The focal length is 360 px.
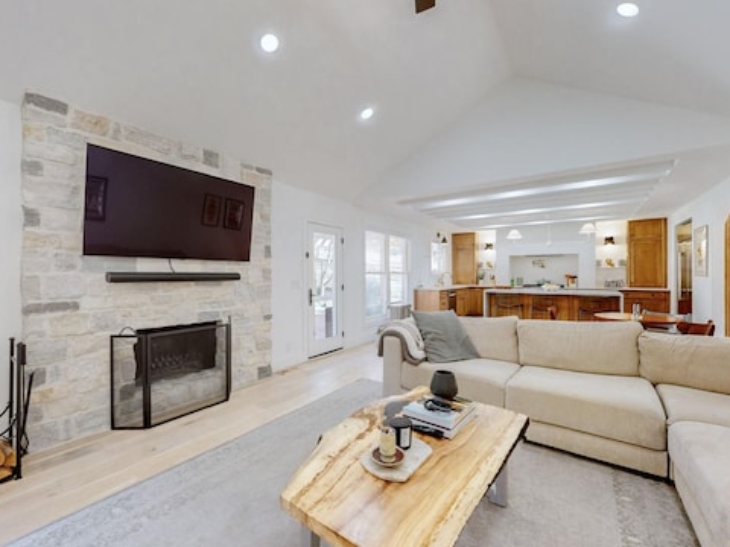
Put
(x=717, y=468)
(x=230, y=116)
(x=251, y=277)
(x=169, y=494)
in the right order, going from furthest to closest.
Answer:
(x=251, y=277), (x=230, y=116), (x=169, y=494), (x=717, y=468)

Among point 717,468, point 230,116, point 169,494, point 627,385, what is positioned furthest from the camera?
point 230,116

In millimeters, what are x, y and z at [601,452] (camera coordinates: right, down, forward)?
(1501, 1138, 2296)

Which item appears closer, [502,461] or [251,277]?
[502,461]

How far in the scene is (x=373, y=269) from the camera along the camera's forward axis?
6.61 meters

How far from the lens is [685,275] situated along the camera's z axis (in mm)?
6734

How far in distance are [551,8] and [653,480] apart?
350 centimetres

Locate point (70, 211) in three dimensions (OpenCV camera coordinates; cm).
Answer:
(-223, -47, 264)

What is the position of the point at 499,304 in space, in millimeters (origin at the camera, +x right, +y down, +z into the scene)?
(2707, 629, 7250)

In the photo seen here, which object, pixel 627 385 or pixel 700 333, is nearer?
pixel 627 385

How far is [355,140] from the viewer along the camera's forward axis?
4408 millimetres

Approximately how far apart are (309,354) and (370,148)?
9.65 ft

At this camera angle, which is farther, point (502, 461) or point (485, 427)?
point (485, 427)

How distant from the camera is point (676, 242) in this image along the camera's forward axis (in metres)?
6.89

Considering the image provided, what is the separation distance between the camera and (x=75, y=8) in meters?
2.13

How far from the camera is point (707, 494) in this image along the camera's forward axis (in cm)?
147

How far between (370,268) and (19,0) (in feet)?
17.1

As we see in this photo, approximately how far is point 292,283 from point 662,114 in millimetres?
4384

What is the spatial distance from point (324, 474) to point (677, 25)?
140 inches

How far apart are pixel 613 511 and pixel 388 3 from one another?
384cm

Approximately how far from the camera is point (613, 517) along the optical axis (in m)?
1.84

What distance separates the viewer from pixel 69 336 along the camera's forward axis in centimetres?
263

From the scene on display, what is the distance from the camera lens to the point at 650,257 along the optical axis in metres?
7.49
